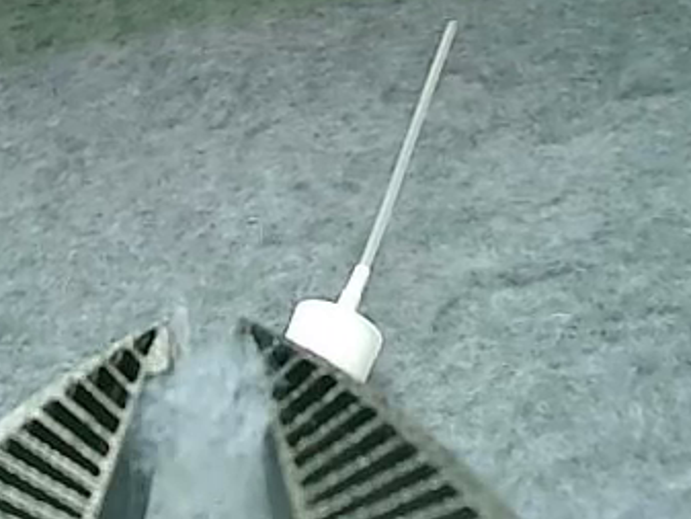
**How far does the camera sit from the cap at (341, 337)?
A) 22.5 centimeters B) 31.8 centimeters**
A

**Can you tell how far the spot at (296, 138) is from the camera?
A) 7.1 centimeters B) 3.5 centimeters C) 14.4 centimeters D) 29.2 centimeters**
D

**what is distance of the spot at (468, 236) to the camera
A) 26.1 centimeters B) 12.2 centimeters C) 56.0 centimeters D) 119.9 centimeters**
A

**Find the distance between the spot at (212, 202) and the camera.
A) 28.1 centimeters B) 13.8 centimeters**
A

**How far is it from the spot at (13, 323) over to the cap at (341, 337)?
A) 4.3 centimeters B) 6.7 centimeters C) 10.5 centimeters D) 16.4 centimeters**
C

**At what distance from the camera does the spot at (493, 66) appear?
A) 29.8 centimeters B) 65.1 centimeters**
A

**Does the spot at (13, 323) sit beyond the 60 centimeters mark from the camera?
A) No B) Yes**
A

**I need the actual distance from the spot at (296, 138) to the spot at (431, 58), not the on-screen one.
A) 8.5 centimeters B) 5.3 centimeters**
B

